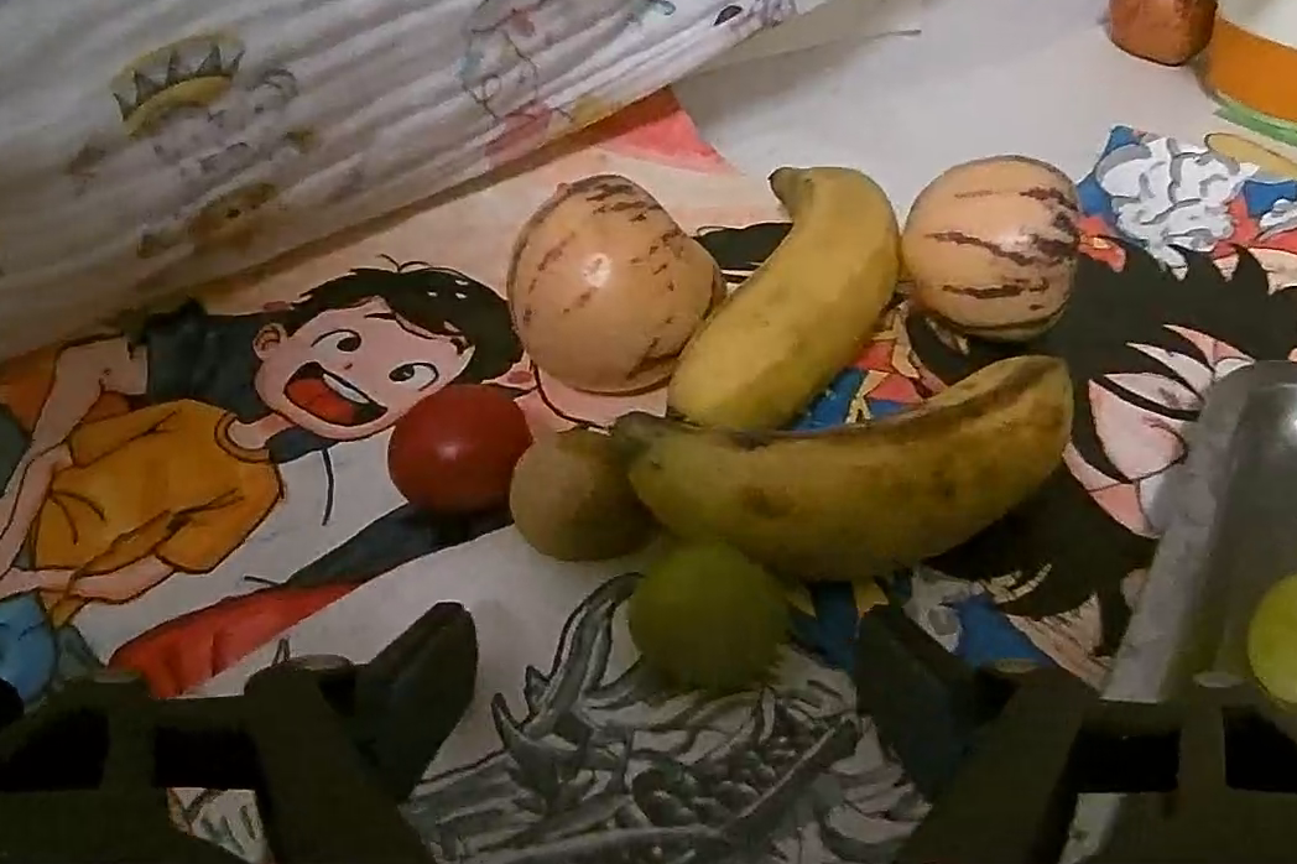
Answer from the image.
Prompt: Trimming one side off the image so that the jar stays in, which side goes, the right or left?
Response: left

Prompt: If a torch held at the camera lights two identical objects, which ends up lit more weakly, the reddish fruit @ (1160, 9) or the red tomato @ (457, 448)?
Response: the reddish fruit

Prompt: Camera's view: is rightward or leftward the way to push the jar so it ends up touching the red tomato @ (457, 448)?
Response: leftward

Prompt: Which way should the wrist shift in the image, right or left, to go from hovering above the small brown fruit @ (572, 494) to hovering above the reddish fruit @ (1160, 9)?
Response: right

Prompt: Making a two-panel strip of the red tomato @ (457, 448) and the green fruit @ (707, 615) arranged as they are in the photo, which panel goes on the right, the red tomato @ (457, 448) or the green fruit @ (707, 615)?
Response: the green fruit

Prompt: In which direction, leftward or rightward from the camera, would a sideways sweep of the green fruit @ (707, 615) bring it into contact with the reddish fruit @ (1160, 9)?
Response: rightward

